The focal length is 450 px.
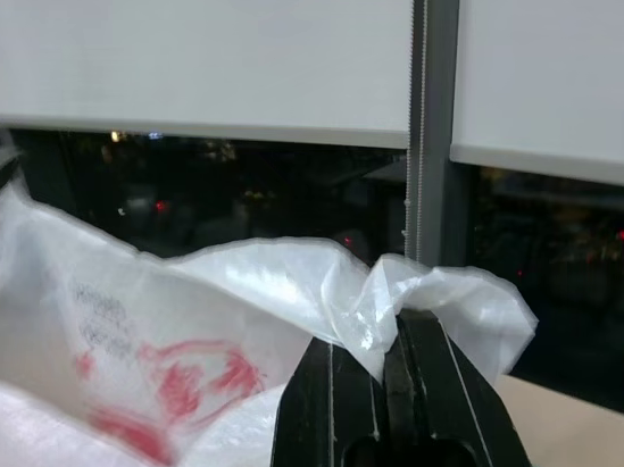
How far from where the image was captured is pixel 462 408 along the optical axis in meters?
0.063

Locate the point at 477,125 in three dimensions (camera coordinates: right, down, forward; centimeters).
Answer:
(23.0, -14.9, 61.6)

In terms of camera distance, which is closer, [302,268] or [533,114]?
[302,268]

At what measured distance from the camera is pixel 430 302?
0.287ft

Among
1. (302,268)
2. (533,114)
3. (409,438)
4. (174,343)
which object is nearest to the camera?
(409,438)

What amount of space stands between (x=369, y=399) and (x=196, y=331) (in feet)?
0.244

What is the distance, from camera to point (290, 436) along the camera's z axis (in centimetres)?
6.1

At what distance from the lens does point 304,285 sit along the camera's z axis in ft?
0.295

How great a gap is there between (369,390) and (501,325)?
40 mm

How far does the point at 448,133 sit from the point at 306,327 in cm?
64.1

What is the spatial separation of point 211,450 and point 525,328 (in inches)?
2.92

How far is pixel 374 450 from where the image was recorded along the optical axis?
0.060 metres

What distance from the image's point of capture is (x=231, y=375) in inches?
4.83

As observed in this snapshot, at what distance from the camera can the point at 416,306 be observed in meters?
0.085

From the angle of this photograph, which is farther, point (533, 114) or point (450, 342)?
point (533, 114)

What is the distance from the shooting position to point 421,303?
8.6 centimetres

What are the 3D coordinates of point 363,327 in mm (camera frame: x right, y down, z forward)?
(9, 16, 77)

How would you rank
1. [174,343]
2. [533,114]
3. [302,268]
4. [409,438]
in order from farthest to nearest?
[533,114], [174,343], [302,268], [409,438]

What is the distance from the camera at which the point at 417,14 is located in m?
0.599

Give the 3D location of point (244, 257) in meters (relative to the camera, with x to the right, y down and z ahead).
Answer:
(-0.016, 0.006, 0.107)

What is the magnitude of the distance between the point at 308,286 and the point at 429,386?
32 millimetres

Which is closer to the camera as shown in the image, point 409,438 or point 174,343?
point 409,438
